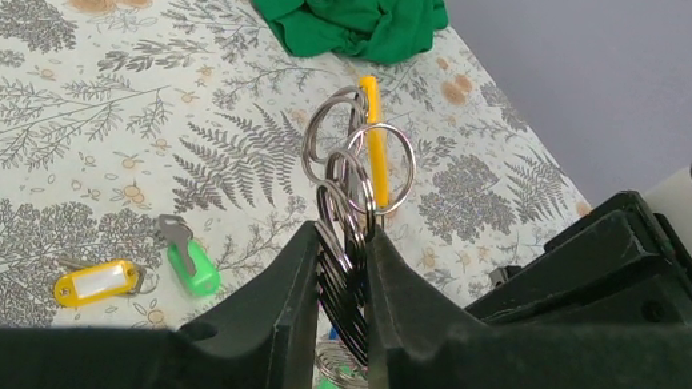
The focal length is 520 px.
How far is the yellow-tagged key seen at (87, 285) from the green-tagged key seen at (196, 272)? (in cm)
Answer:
6.8cm
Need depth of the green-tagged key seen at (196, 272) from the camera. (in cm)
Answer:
35.7cm
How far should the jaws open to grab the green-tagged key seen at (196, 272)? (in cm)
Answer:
2.2cm
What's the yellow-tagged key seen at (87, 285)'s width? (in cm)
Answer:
2.1cm
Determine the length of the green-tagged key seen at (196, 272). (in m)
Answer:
0.067m
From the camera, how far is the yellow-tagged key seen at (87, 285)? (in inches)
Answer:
12.7in
